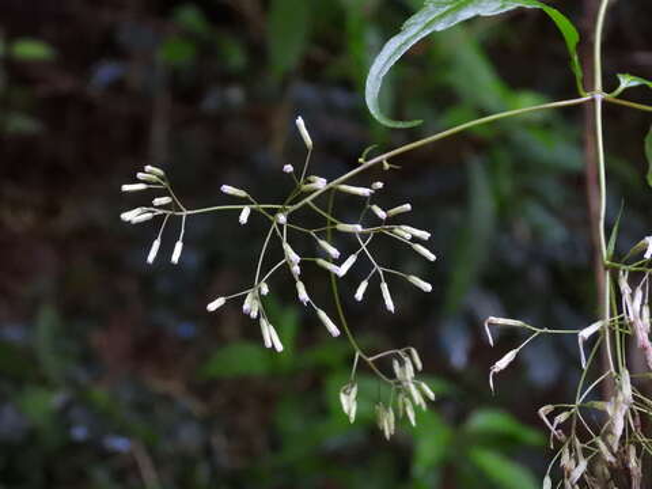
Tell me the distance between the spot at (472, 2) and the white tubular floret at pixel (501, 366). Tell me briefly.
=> About 80 mm, straight-line.
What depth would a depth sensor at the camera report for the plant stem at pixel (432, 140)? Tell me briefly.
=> Roughly 286 mm.
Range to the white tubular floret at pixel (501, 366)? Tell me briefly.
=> Maybe 282 mm.
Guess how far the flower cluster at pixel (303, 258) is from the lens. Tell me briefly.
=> Depth: 297 mm.
